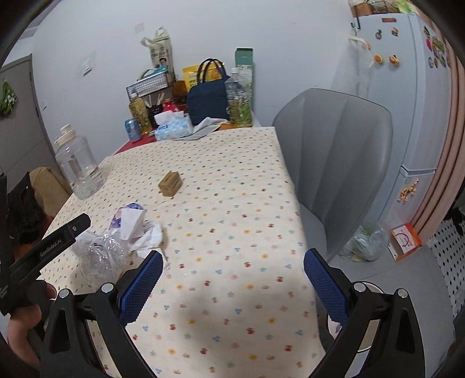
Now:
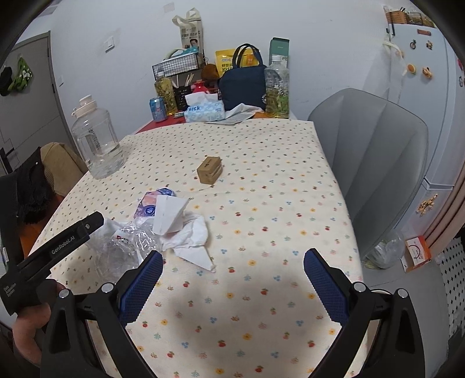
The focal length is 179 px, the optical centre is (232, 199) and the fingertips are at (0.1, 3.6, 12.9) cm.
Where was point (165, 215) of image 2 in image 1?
[127, 224]
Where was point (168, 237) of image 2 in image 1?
[133, 242]
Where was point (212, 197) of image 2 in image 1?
[171, 208]
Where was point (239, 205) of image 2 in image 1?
[192, 212]
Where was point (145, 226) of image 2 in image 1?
[115, 235]
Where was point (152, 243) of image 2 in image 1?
[120, 247]
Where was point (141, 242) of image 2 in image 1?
[112, 247]
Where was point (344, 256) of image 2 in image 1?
[286, 250]
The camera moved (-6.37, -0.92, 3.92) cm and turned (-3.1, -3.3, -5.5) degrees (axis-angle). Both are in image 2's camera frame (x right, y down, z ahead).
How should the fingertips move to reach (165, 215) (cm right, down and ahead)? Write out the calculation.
In image 1: (127, 224)
Lens distortion: too large to triangulate
Depth ≈ 19.8 cm
Right of the camera ≈ -7.9 cm
Down from the camera ≈ 1.9 cm
From the fingertips = (right, down, depth) − fingertips = (-7.9, 1.9, 19.8) − (0.1, 3.6, 12.9) = (-8.0, -1.7, 6.9) cm
Would the fingertips close on that exact spot? no
